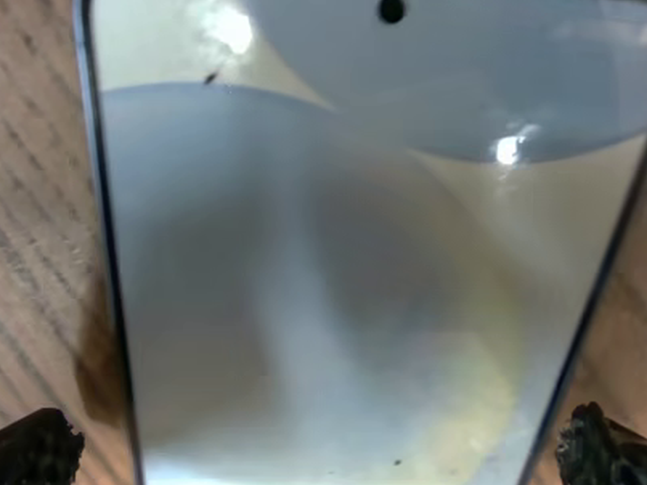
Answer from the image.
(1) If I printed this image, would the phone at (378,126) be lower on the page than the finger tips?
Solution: no
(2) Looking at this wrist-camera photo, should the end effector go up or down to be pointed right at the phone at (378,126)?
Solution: up
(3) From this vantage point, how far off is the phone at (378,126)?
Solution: roughly 3.0 inches
